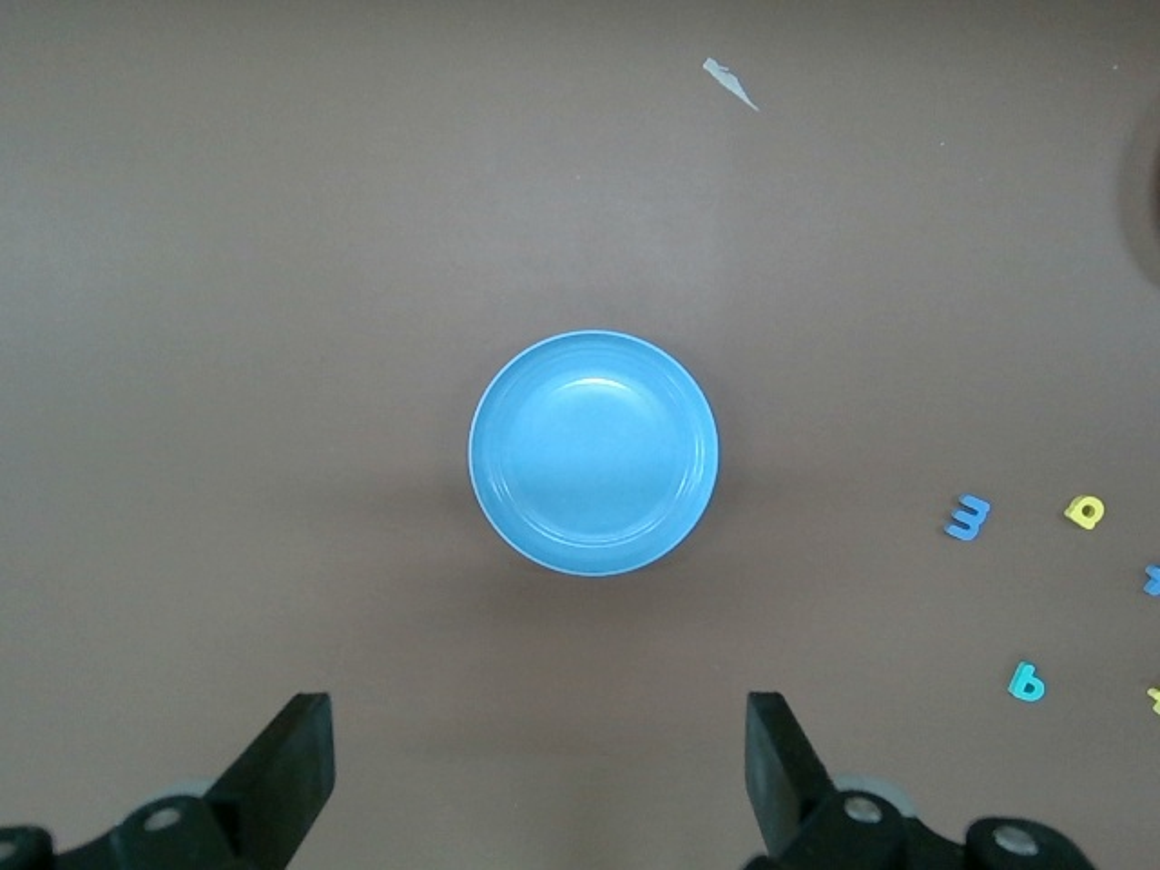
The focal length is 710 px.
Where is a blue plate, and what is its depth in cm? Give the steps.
Position in the image: (593, 434)
Edges: (470, 454), (716, 454)
Size in the image = 716 - 470 = 246 px
Physical size ~ 19.6 cm
Distance from the camera = focal length * physical size / size in the image = 710 * 19.6 / 246 = 56.6 cm
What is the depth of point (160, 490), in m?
0.59
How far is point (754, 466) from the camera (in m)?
0.58
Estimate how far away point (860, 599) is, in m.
0.60
